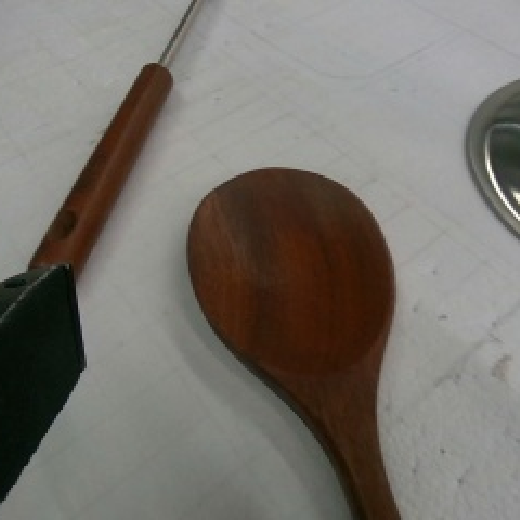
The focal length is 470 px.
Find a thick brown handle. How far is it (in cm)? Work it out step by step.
Pixel: (79, 222)
Opposite edges: (87, 162), (124, 181)
Size in the image = sqrt((124 - 87)^2 + (181 - 162)^2) = 42 px
Real size: about 1.6 cm
Distance from the camera = focal length * real size / size in the image = 470 * 1.6 / 42 = 17.9 cm
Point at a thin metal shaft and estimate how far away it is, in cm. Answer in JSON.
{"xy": [167, 53], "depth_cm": 24.3}
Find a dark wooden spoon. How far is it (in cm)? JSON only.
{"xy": [287, 248], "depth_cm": 17.4}
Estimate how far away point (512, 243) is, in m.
0.18
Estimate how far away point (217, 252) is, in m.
0.17
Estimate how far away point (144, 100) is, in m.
0.21
